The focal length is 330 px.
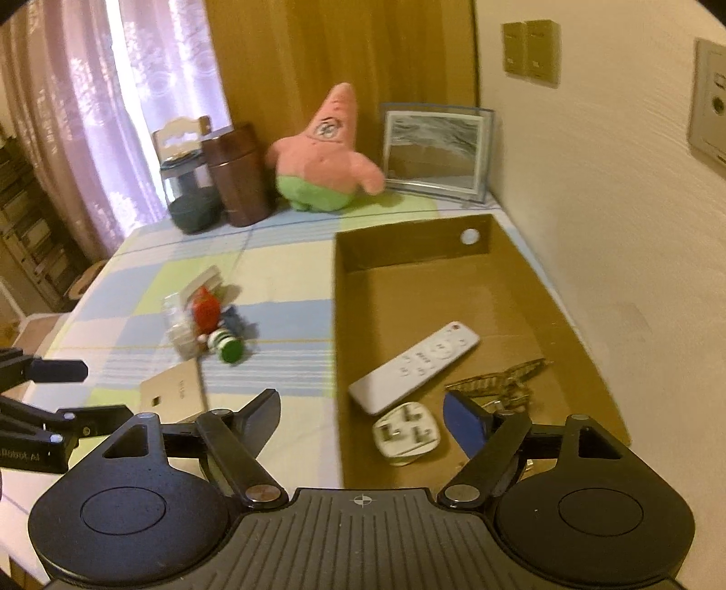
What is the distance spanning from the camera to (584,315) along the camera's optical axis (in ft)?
1.094

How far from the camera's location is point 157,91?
111.3 centimetres

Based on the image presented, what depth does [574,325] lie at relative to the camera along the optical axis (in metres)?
0.355

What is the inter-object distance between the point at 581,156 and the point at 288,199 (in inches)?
19.90

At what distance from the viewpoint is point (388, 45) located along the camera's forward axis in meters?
0.483

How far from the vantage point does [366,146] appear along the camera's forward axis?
2.046 ft

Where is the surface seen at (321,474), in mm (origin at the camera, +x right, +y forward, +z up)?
(-35, 270, -138)

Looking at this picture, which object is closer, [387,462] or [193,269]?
[387,462]

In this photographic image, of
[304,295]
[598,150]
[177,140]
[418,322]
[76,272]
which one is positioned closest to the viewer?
[598,150]

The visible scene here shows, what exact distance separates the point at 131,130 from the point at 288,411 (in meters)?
1.699

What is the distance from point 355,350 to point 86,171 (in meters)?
1.964

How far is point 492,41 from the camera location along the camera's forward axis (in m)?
0.405

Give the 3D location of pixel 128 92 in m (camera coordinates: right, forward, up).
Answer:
(-1.112, 1.064, 1.052)

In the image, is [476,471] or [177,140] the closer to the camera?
[476,471]

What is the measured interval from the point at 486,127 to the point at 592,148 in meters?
0.270

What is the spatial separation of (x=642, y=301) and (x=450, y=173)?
42.3 cm

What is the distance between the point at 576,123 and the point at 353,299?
0.344 metres

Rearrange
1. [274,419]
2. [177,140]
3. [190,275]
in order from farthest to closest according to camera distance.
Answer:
[177,140] → [190,275] → [274,419]

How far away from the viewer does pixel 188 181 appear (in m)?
0.589

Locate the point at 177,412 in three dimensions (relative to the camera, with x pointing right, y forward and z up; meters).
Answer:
(-0.201, 0.321, -0.108)

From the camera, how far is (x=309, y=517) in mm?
51

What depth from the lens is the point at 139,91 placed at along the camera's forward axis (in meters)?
1.083

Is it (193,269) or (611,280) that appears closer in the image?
(611,280)
